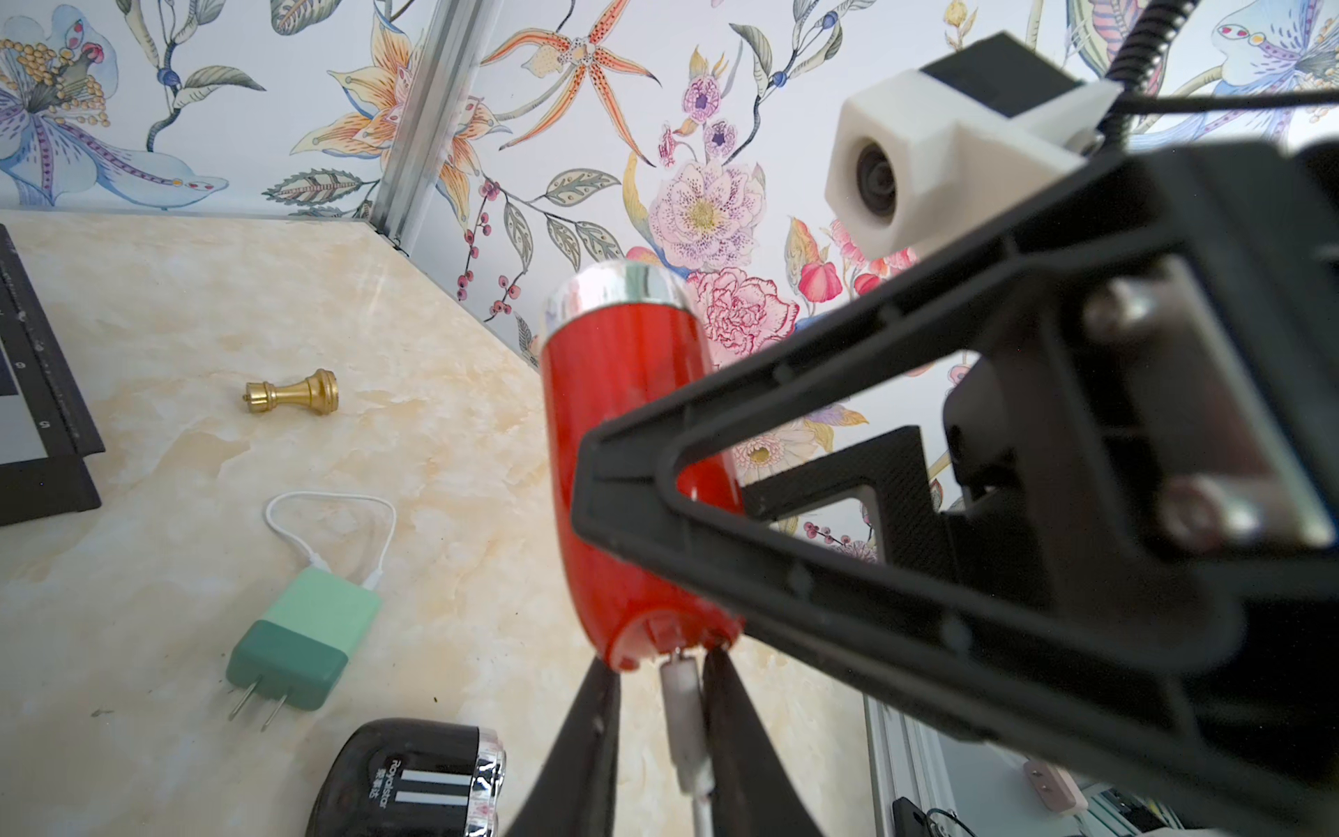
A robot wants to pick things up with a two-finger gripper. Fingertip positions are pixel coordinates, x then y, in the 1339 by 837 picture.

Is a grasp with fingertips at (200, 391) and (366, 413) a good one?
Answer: Yes

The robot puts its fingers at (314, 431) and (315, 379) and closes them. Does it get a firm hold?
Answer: Yes

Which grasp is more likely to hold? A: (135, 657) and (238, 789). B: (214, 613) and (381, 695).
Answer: B

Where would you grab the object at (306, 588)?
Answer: [[230, 626], [365, 681]]

